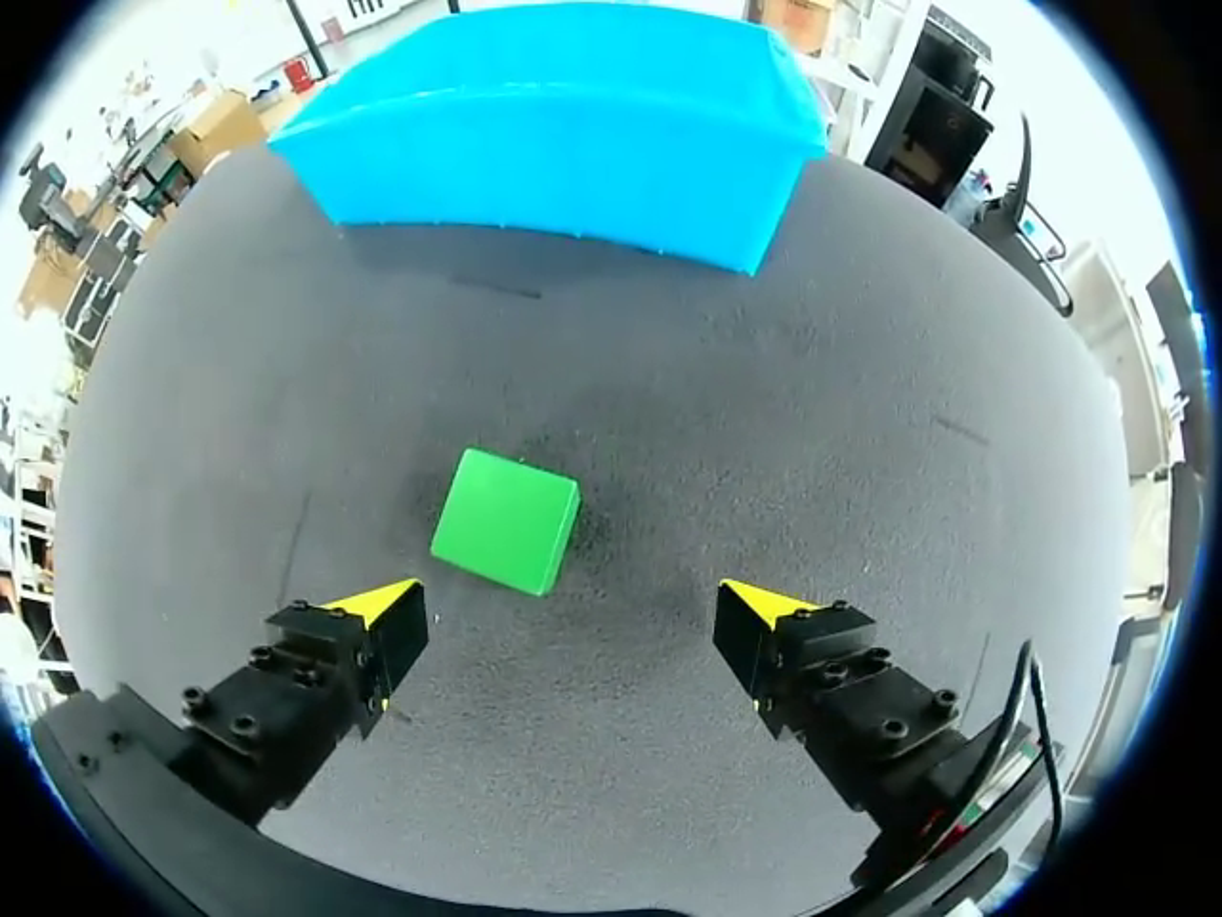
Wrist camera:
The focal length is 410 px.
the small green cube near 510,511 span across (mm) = 30
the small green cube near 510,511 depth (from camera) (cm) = 9.2
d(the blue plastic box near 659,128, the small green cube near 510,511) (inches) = 4.6
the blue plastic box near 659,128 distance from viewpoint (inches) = 3.6
